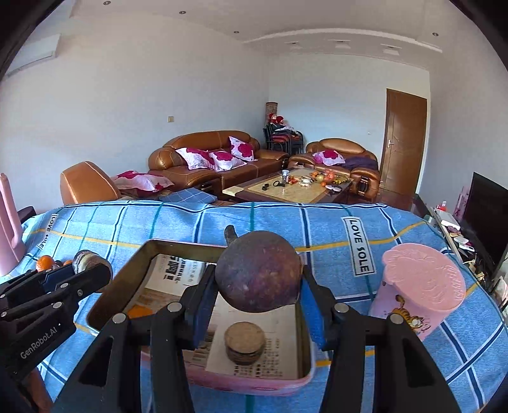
Which direction, right or left in the image, do you nudge the brown fruit near (258, 271) to move it farther from the pink cup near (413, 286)?
=> Left
One statement says the pink cup is right of the image centre; another says it is left. Which should be accepted, the first or the second?
=> The first
